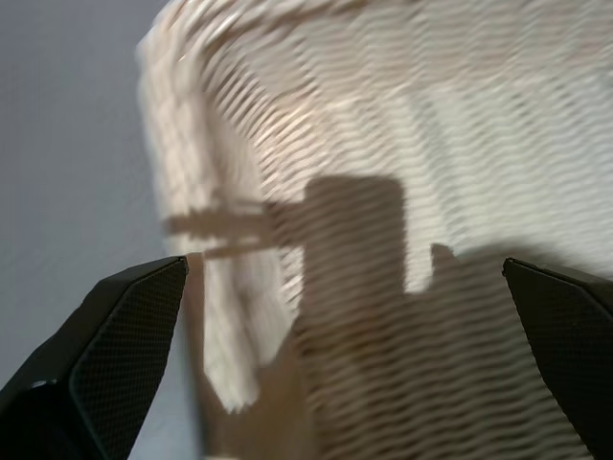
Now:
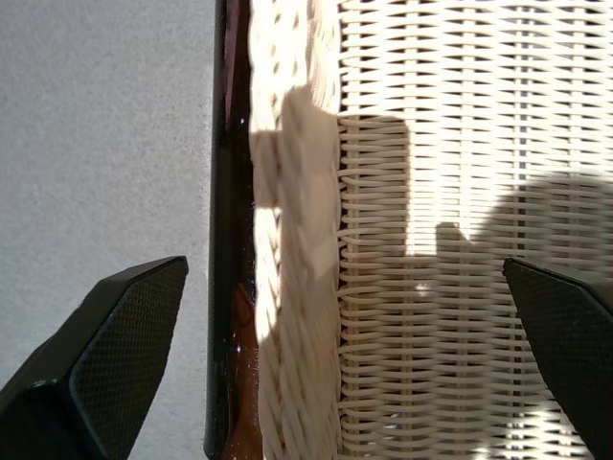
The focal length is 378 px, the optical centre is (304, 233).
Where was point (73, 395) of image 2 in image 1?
on the gripper
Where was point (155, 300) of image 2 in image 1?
on the gripper
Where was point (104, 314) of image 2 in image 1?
on the gripper
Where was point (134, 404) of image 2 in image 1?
on the gripper
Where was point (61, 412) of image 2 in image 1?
on the gripper
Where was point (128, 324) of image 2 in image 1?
on the gripper
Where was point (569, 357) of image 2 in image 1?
on the gripper
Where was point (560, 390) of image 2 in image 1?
on the gripper
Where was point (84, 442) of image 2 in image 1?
on the gripper
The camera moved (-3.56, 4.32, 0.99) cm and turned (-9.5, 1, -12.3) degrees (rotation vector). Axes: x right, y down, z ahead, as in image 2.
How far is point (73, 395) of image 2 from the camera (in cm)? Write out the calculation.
Match in image 1: it moves with the camera, so can't triangulate
Depth ≈ 6.2 cm
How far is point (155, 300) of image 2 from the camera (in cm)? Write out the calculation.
Match in image 1: it moves with the camera, so can't triangulate
Depth ≈ 9.1 cm
